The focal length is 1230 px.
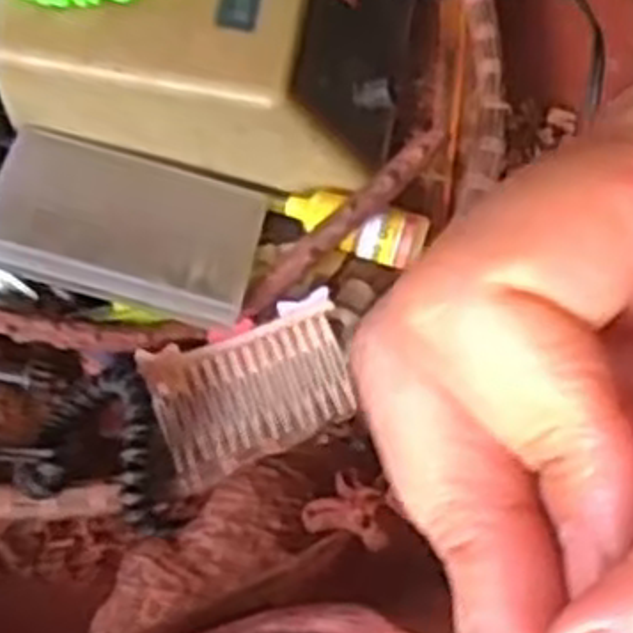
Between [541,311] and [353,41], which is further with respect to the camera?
[353,41]

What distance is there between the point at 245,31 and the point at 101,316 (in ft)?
0.396

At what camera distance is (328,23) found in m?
0.461

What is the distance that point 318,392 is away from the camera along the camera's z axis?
0.440m

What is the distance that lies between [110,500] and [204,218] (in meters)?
0.116

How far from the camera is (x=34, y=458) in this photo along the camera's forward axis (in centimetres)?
40.7

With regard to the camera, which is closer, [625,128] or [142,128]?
[625,128]

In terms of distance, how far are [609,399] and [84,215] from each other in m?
0.350

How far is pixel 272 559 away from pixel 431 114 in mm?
275

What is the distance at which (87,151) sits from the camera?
0.475m

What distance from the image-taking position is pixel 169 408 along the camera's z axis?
445 millimetres

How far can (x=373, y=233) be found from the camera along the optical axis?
46.8 cm

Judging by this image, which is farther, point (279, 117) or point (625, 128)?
point (279, 117)

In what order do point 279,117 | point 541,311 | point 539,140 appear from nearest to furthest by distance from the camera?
point 541,311 → point 279,117 → point 539,140

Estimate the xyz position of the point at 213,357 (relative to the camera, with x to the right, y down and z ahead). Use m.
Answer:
(-0.038, 0.015, 0.453)

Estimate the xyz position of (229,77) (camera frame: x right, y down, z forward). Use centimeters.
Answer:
(-3.0, -8.2, 43.2)

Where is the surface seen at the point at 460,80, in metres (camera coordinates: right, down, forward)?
(0.058, -0.095, 0.507)

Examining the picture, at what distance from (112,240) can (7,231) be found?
3.8 cm

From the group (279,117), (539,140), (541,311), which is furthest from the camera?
(539,140)

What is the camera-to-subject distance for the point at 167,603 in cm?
27.8

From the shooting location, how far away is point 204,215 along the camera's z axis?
18.80 inches

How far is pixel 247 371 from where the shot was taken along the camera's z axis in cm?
44.9
